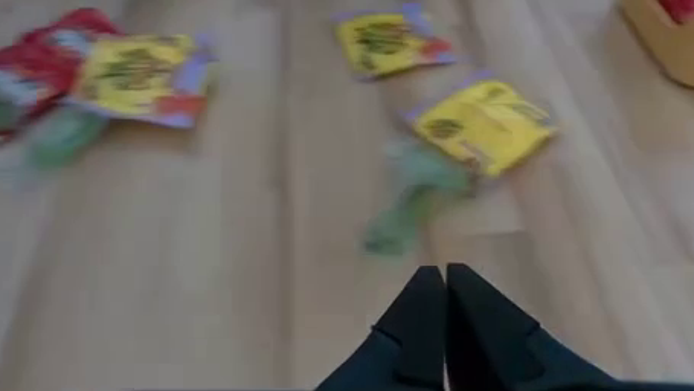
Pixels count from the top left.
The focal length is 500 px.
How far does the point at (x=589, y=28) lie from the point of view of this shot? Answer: 40.3 centimeters
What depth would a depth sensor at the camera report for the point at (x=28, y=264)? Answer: 27.4 centimeters
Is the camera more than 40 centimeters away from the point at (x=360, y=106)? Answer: no
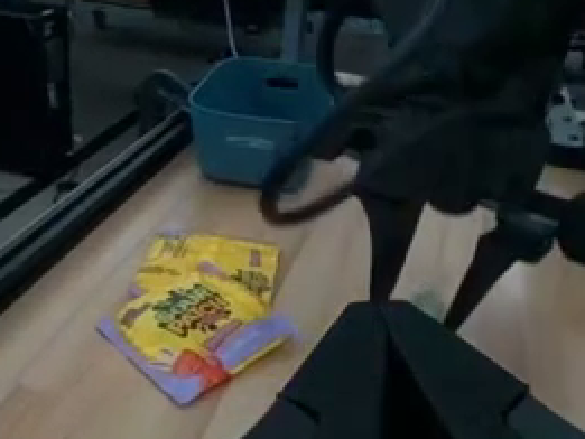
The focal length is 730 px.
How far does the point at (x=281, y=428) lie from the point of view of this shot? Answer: 6.8 centimeters
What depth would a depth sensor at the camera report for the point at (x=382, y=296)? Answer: 41.0 centimeters
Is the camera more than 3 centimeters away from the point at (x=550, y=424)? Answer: yes
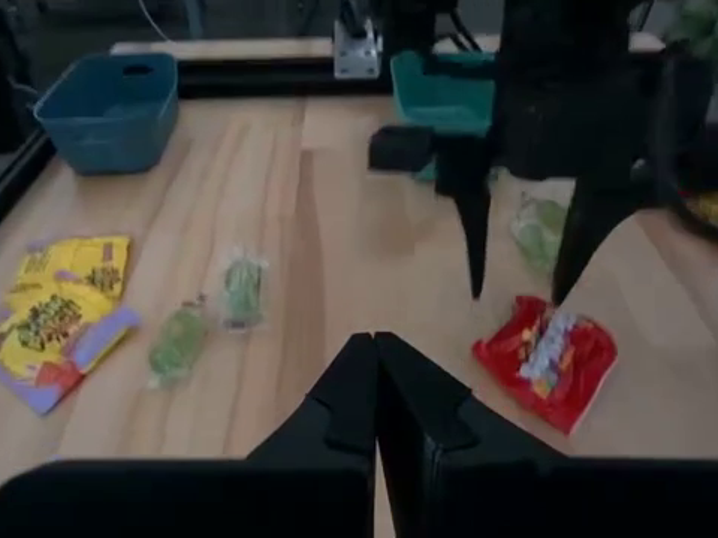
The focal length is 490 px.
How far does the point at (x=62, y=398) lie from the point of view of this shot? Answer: 26.8 centimeters
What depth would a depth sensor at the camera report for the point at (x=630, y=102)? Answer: 18.9 centimeters
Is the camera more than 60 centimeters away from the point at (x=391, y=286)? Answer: no
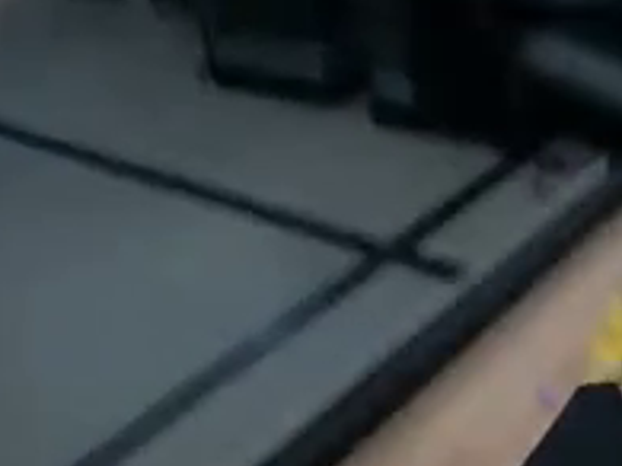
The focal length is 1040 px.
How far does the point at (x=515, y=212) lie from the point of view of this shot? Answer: 231.5 centimeters
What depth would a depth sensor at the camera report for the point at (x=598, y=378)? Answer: 47.3 centimeters
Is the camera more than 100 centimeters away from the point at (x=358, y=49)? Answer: yes
